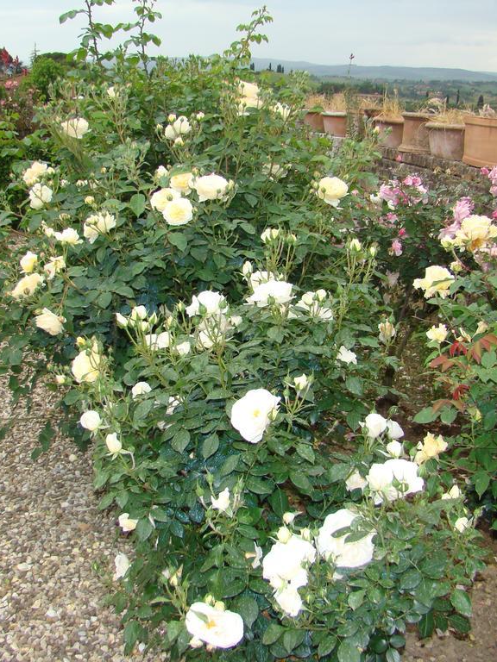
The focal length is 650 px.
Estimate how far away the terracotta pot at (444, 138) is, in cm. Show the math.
Edges: (445, 122), (445, 159)
True size ≈ 26.4 cm
Size in pixels = 159 - 122 = 37 px
Distance = focal length * true size / size in pixels = 650 * 26.4 / 37 = 463.8 cm
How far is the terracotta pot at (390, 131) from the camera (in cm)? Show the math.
Edges: (389, 118), (389, 148)
True size ≈ 27.3 cm
Size in pixels = 148 - 118 = 30 px
Distance = focal length * true size / size in pixels = 650 * 27.3 / 30 = 591.5 cm
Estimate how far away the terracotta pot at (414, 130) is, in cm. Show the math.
Edges: (414, 112), (414, 152)
True size ≈ 32.8 cm
Size in pixels = 152 - 112 = 40 px
Distance = focal length * true size / size in pixels = 650 * 32.8 / 40 = 533.0 cm
